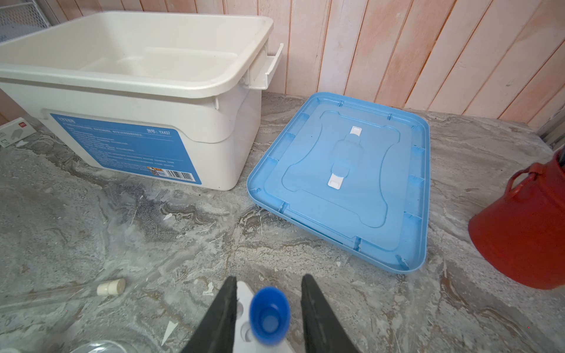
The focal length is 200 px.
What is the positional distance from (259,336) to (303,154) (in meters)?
0.302

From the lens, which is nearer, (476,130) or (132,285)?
(132,285)

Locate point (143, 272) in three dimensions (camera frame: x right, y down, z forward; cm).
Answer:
(-15.0, 11.2, 23.7)

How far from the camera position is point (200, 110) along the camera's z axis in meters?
0.192

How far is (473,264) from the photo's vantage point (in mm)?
237

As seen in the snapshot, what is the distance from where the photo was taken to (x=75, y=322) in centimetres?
20.7

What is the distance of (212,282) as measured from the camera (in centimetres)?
22.9

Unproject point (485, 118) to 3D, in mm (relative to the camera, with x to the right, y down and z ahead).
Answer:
(471, -111, 427)

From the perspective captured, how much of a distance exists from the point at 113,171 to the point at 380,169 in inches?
18.00

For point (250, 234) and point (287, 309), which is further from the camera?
point (250, 234)

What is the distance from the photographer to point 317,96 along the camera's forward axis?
0.469 m

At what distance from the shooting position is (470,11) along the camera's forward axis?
0.335m

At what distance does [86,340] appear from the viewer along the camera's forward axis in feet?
0.646

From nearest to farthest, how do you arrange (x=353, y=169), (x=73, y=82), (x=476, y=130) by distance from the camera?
1. (x=73, y=82)
2. (x=353, y=169)
3. (x=476, y=130)

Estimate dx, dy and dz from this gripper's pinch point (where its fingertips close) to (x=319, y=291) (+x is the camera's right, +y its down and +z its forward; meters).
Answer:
(0.022, -0.005, -0.015)

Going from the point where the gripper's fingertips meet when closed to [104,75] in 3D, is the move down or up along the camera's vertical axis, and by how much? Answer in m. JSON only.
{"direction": "up", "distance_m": 0.135}

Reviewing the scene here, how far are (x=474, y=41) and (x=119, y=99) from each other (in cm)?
57.1

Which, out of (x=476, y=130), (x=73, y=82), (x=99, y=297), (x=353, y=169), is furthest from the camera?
(x=476, y=130)

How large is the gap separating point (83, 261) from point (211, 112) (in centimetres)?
24.4

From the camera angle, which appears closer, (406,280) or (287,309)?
(287,309)

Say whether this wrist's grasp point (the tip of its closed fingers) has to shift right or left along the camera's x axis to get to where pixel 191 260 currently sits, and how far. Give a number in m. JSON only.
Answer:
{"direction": "left", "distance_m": 0.095}

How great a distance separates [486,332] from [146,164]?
0.436m

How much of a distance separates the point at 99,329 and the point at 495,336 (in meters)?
0.399

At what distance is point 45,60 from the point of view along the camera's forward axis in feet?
0.932

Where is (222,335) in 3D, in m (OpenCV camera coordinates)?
(-0.015, 0.049, 0.063)

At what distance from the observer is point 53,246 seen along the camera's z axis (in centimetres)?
25.9

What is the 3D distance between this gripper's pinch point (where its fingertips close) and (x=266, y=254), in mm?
160
